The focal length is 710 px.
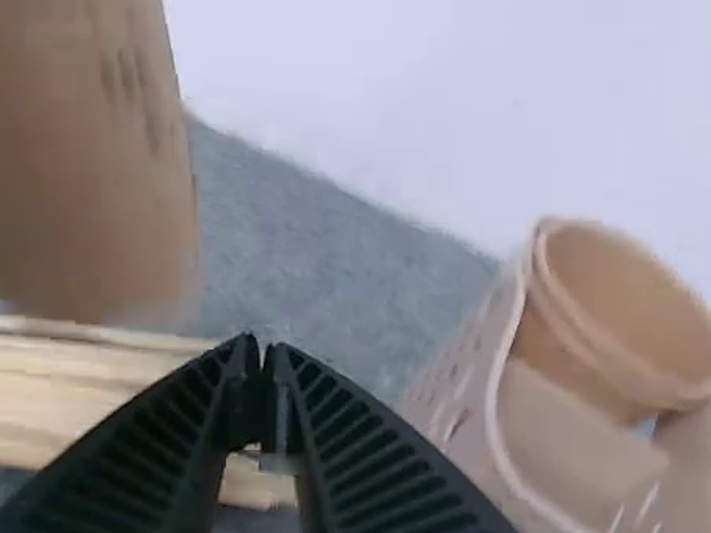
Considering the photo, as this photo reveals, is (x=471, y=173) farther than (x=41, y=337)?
Yes

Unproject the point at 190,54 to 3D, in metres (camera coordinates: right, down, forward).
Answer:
(-0.129, -0.167, 0.543)

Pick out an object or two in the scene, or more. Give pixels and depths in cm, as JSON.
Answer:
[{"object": "chopsticks", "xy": [3, 375], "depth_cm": 31.4}]

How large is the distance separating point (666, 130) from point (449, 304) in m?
0.194

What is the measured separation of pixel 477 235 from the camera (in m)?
0.566

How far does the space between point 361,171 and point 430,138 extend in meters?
0.064

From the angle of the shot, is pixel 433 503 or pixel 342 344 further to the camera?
pixel 342 344

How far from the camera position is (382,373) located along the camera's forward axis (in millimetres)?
411

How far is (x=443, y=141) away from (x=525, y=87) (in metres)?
0.071

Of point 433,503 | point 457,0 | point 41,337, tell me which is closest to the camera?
point 433,503

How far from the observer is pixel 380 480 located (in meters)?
0.093

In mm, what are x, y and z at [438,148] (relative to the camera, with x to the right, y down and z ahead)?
(64, -91, 549)

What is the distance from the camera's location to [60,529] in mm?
82

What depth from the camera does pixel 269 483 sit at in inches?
12.91

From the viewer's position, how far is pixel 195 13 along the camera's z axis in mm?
523

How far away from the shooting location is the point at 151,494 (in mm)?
90

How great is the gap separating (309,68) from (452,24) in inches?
4.34

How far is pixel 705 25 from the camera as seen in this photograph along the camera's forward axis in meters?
0.463
